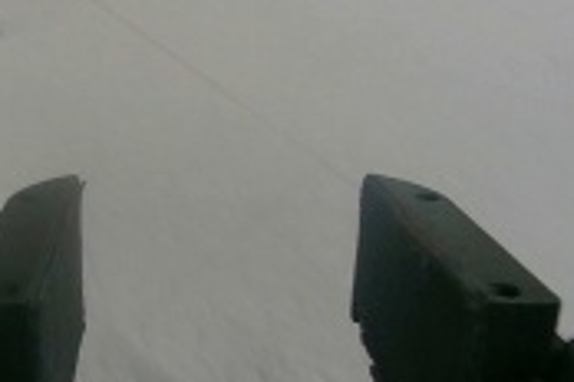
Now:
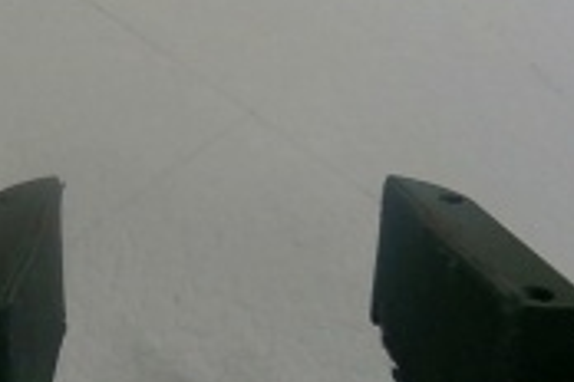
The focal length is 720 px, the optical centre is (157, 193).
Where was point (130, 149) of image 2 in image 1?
[201, 204]
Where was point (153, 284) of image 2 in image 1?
[236, 356]
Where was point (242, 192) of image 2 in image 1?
[318, 251]
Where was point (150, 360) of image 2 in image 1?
out of view
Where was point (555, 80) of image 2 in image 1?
out of view
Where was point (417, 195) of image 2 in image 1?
on the gripper
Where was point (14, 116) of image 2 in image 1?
[80, 168]
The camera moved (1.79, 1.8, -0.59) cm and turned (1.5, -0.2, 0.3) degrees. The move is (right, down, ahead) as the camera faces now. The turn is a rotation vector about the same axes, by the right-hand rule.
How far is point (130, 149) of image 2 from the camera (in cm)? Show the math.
In image 1: (201, 204)
Lens distortion: small
Corrected for the turn = (201, 204) rotated by (-1.5, 0.2, -0.3) degrees = (204, 223)
Shift in x = 204 − 130 = 74 px
Pixels from centre = 204 − 157 = 47 px
Depth = (focal length × move right − pixels from centre × move ahead) / shift = (720 × 1.79 − 47 × (-0.59)) / 74 = (1288.8 − (-27.73)) / 74 = 1316.53 / 74 = 17.8 cm
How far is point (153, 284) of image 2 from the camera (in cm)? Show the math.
In image 1: (236, 356)
Lens distortion: small
Corrected for the turn = (236, 356) rotated by (-1.5, 0.2, -0.3) degrees = (240, 376)
Shift in y = 376 − 284 = 92 px
Pixels from centre = 376 − 193 = 183 px
Depth = (focal length × move down − pixels from centre × move ahead) / shift = (720 × 1.8 − 183 × (-0.59)) / 92 = (1296 − (-107.97)) / 92 = 1403.97 / 92 = 15.3 cm
